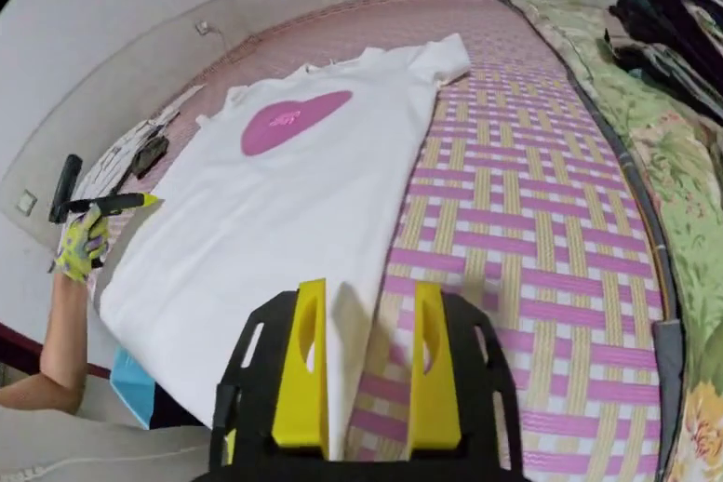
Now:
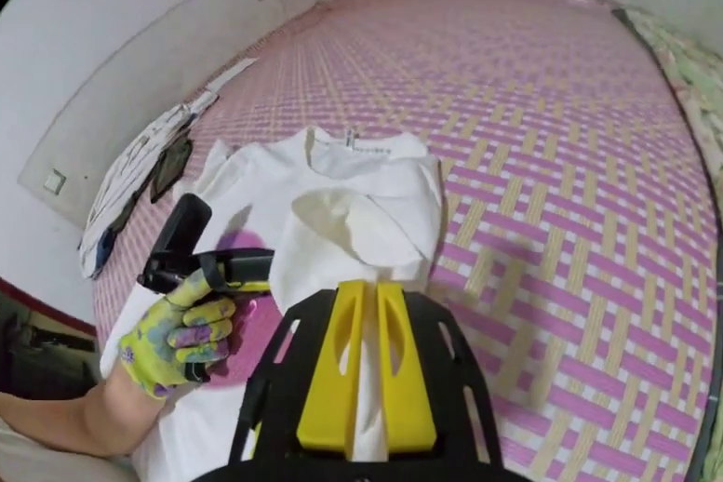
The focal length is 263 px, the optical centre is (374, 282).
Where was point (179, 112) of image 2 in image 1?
[145, 125]
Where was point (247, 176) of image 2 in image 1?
[244, 119]
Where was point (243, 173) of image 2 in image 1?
[239, 119]
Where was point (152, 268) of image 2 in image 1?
moved
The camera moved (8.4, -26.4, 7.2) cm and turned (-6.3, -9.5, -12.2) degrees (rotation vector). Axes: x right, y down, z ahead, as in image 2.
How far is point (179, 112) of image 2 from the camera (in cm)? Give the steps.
In image 1: (145, 125)
Lens distortion: too large to triangulate
Depth by eye: about 69.1 cm
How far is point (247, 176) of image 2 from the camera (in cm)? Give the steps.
In image 1: (244, 119)
Lens distortion: too large to triangulate
Depth by eye: about 36.7 cm
